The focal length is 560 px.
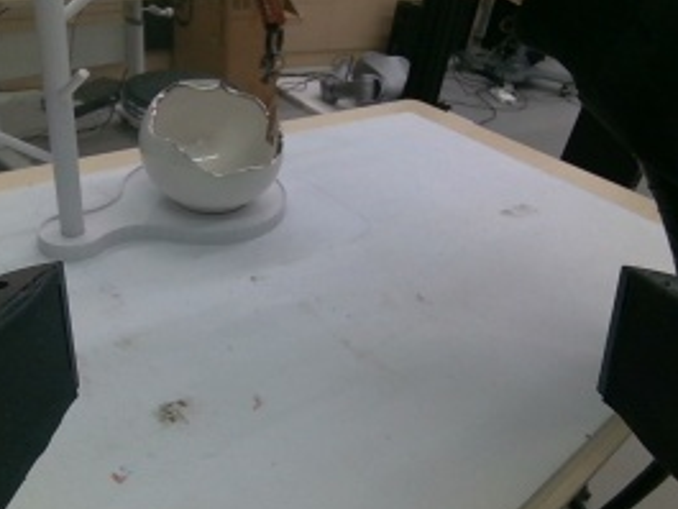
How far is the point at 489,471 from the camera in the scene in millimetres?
357

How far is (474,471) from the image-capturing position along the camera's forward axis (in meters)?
0.355

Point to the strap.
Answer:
(269, 26)

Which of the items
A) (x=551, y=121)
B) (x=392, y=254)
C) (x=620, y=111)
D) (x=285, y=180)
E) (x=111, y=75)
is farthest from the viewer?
(x=551, y=121)

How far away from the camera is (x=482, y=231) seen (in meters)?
0.622

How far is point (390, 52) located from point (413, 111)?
2934 mm

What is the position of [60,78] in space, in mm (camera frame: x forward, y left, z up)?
(392, 207, 131)

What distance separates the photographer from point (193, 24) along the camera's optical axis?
2482mm

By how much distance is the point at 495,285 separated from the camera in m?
0.536

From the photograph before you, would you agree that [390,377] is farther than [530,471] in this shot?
Yes

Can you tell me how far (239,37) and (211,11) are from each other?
0.165 m

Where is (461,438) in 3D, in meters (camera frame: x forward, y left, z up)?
(0.375, -0.080, -0.121)

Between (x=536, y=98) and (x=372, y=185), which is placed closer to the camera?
(x=372, y=185)

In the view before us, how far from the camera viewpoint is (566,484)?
36.2cm

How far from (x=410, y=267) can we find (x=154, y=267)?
237 millimetres

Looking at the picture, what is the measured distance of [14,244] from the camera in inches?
18.17

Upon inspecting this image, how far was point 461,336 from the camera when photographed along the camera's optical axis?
0.464 metres

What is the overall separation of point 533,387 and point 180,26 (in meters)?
2.593
